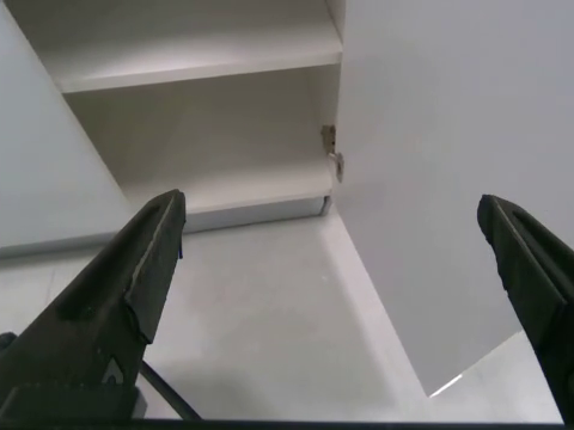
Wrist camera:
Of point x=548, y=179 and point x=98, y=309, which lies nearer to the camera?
Point x=98, y=309.

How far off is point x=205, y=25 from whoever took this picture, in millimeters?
About 542 mm.

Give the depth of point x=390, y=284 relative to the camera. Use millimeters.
About 569 mm.

